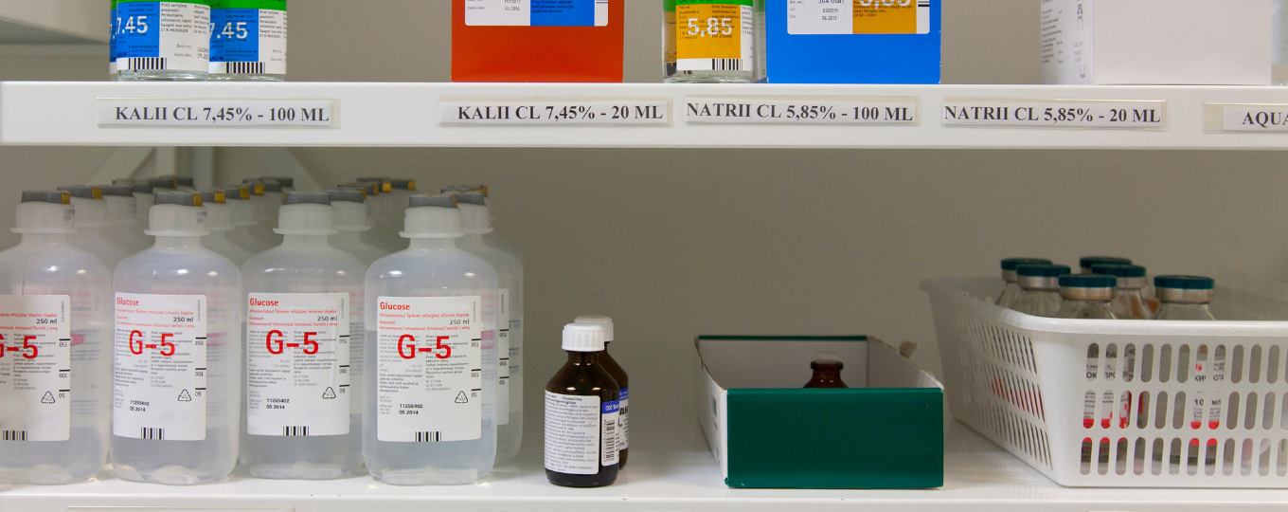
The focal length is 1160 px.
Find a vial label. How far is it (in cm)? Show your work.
Location: (160, 368)
Edges: (160, 296), (160, 440)
Size in pixels = 440 − 296 = 144 px
True size ≈ 7.6 cm
Depth = focal length × true size ÷ size in pixels = 1160 × 7.6 ÷ 144 = 61.2 cm
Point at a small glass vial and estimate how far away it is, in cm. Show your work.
Location: (582, 414)
Edges: (581, 486), (583, 324)
Size in pixels = √((583 − 581)² + (486 − 324)²) = 162 px
True size ≈ 8.8 cm
Depth = focal length × true size ÷ size in pixels = 1160 × 8.8 ÷ 162 = 63.0 cm
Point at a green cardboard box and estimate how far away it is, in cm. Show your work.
Location: (818, 418)
Edges: (700, 394), (941, 436)
Size in pixels = √((941 − 700)² + (436 − 394)²) = 245 px
True size ≈ 13.4 cm
Depth = focal length × true size ÷ size in pixels = 1160 × 13.4 ÷ 245 = 63.4 cm
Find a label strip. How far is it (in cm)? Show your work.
Location: (219, 114)
Edges: (96, 111), (337, 114)
Size in pixels = √((337 − 96)² + (114 − 111)²) = 241 px
True size ≈ 12.4 cm
Depth = focal length × true size ÷ size in pixels = 1160 × 12.4 ÷ 241 = 59.7 cm
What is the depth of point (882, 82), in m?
0.633
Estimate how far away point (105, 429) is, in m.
0.644
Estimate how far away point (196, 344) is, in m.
0.617
